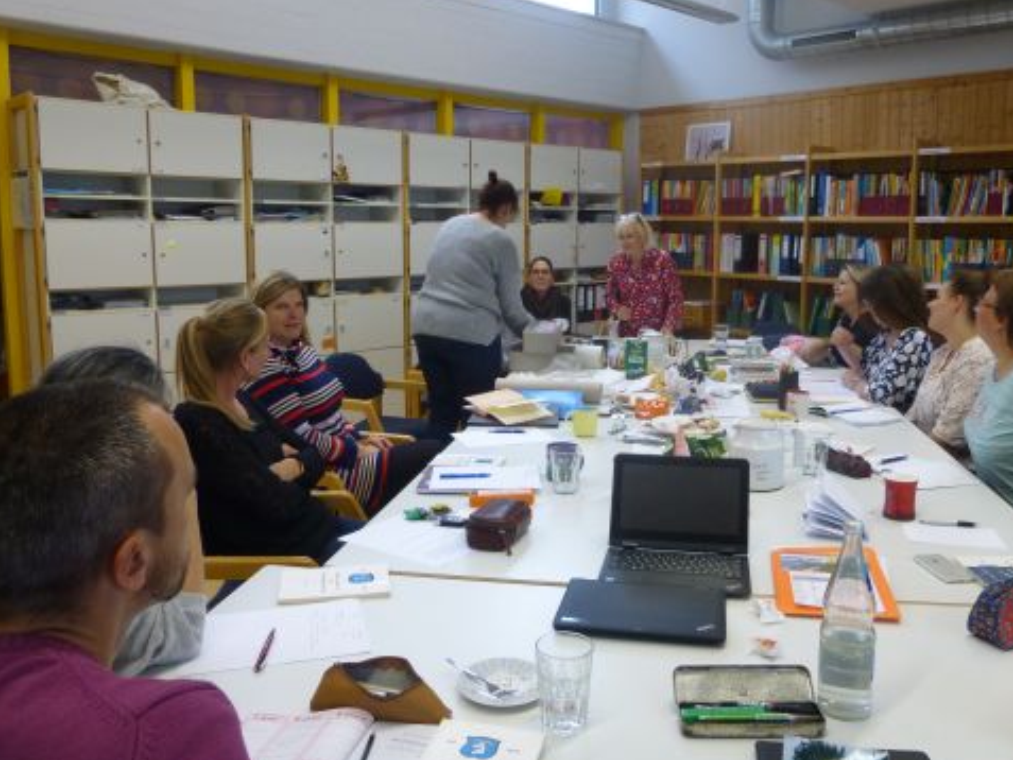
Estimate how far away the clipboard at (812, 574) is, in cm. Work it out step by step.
Edge pixels: (771, 579), (890, 585)
Actual size across the line of sight ≈ 25.1 cm
Size in pixels = sqrt((890 - 771)^2 + (585 - 579)^2) = 119 px
Focal length ≈ 910 px
Depth = focal length * actual size / size in pixels = 910 * 25.1 / 119 = 191.9 cm
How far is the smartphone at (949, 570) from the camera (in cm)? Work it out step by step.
Edge pixels: (921, 554), (970, 583)
Actual size across the line of sight ≈ 12.7 cm
Size in pixels = sqrt((970 - 921)^2 + (583 - 554)^2) = 57 px
Depth = focal length * actual size / size in pixels = 910 * 12.7 / 57 = 202.8 cm
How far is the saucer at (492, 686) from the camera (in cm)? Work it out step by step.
Edge pixels: (456, 683), (538, 683)
Actual size across the line of sight ≈ 13.6 cm
Size in pixels = 538 - 456 = 82 px
Depth = focal length * actual size / size in pixels = 910 * 13.6 / 82 = 150.9 cm
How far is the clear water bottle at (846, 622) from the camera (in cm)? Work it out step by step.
Edge pixels: (854, 523), (842, 720)
Actual size across the line of sight ≈ 31.8 cm
Size in pixels = sqrt((854 - 842)^2 + (720 - 523)^2) = 197 px
Depth = focal length * actual size / size in pixels = 910 * 31.8 / 197 = 146.9 cm
